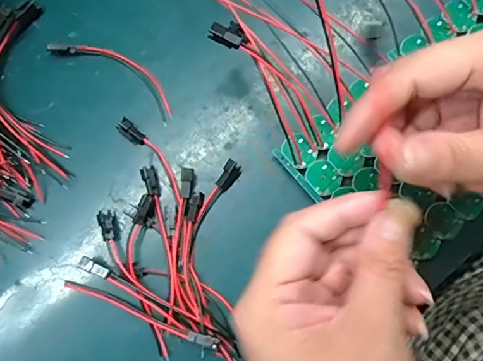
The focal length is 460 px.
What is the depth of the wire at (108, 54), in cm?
29.9
